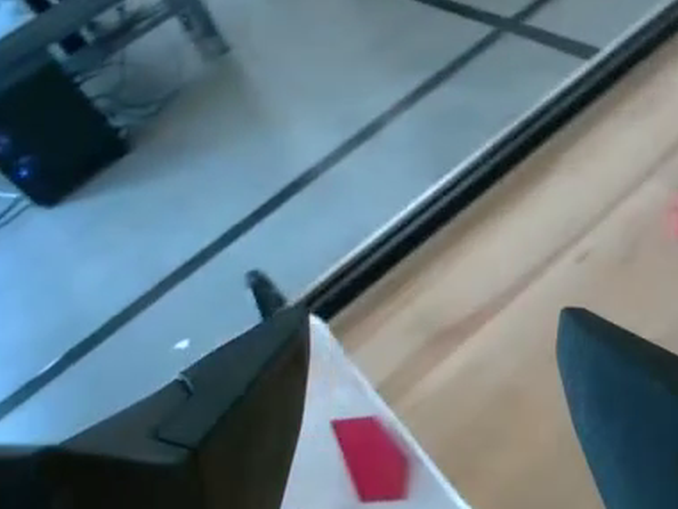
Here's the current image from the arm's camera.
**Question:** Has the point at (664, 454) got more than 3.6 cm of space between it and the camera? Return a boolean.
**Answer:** True

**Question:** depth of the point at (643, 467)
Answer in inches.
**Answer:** 3.0 in.

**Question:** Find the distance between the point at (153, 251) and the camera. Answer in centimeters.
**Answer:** 216.3 cm.

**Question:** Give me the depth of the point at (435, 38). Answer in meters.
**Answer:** 2.381 m.

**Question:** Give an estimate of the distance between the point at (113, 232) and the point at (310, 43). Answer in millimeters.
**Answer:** 1259 mm.

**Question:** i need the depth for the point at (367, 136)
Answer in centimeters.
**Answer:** 211.3 cm.

